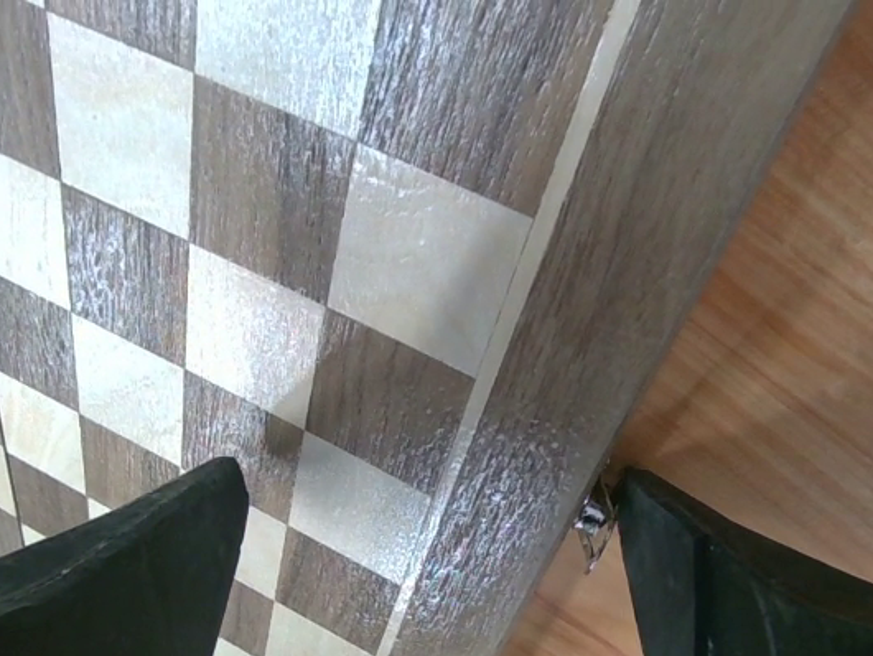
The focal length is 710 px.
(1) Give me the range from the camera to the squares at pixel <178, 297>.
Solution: The squares at pixel <178, 297> sits about 145 mm away.
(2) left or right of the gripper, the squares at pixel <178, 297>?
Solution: My answer: left.
